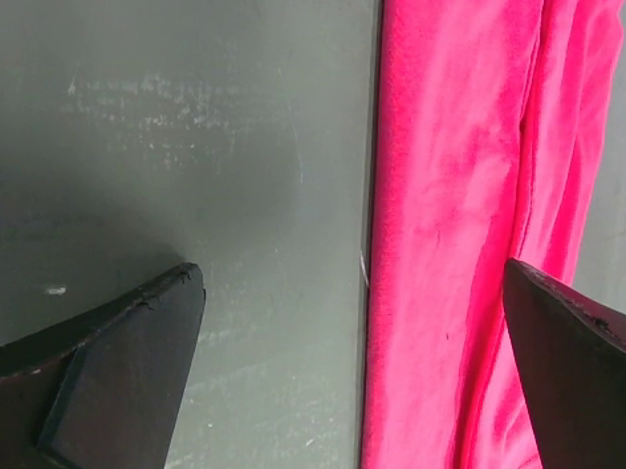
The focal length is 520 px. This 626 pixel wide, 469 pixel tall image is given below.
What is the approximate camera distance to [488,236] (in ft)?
0.81

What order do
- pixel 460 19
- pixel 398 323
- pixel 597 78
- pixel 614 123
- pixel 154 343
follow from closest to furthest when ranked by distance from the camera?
pixel 154 343
pixel 460 19
pixel 398 323
pixel 597 78
pixel 614 123

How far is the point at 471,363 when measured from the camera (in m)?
0.27

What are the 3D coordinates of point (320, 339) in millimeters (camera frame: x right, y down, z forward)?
(3, 40, 200)

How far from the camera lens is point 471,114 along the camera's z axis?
0.22 meters

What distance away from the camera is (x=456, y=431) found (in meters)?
0.27

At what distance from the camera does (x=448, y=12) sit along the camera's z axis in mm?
193

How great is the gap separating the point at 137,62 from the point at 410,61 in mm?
99

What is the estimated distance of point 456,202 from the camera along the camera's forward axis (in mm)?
228

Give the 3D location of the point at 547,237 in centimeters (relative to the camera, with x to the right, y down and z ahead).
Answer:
(13.4, 0.2, 28.9)

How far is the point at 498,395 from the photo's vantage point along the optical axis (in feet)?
0.91

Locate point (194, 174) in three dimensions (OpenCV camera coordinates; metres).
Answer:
(-0.034, -0.017, 0.149)

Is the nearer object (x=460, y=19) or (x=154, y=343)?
(x=154, y=343)

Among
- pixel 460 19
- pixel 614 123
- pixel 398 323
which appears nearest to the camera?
pixel 460 19

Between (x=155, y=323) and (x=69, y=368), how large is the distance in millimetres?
34

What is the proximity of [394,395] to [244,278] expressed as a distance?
100 mm

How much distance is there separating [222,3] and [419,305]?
147 mm

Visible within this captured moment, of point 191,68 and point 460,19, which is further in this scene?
point 460,19

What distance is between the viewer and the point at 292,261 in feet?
0.59

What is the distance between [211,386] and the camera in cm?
17.1

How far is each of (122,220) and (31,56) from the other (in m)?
0.04

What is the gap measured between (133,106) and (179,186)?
0.03 metres

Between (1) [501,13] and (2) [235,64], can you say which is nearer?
(2) [235,64]
